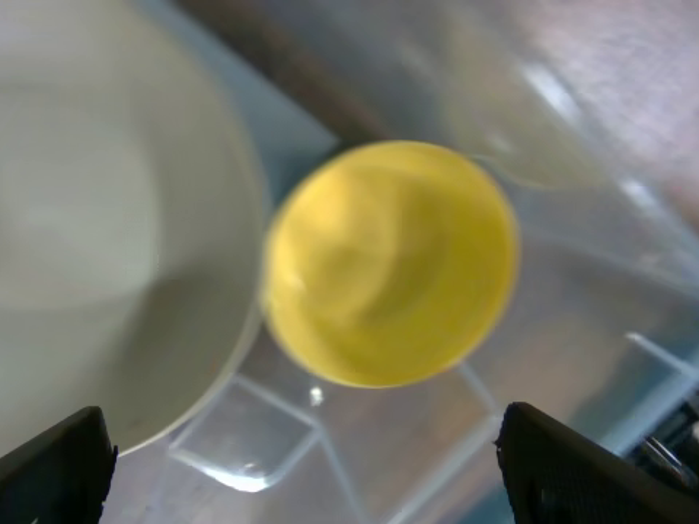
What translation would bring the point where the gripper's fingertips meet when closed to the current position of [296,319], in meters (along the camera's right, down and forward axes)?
(-0.018, -0.005, 0.139)

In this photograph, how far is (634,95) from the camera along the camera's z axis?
286 millimetres

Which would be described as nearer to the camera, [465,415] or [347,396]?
[347,396]

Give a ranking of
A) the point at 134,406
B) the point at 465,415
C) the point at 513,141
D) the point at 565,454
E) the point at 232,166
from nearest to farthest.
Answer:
the point at 565,454
the point at 232,166
the point at 134,406
the point at 513,141
the point at 465,415

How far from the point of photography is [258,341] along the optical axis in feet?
0.921

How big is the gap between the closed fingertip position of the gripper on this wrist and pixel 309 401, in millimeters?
219

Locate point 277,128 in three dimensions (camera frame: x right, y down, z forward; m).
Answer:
(-0.038, -0.069, 0.242)

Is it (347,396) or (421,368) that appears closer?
(421,368)

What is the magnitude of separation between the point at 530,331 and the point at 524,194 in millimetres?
96

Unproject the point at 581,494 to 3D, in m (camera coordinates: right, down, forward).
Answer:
(0.034, 0.034, 0.072)

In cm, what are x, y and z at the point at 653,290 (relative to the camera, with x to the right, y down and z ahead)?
(20.8, 2.0, 34.1)

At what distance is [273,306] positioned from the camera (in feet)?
0.705

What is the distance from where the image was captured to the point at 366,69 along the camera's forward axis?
9.61 inches

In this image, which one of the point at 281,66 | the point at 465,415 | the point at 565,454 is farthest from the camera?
the point at 465,415

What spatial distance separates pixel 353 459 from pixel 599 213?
229mm

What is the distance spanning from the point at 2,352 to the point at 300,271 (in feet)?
0.486

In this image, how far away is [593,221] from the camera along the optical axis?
1.017 feet

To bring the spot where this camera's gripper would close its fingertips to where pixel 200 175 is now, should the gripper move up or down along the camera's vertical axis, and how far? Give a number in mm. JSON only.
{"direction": "up", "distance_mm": 70}

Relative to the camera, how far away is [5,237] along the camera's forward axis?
0.662 feet

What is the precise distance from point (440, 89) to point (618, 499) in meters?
0.229

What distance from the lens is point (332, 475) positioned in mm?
332

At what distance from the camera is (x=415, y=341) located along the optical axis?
0.250m

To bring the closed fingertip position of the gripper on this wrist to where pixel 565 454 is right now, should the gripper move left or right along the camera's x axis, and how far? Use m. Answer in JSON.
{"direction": "right", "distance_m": 0.042}

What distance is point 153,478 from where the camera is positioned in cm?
29.9

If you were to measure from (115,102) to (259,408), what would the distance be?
19.8 centimetres

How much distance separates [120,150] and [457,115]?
0.575ft

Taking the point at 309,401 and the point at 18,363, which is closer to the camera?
the point at 18,363
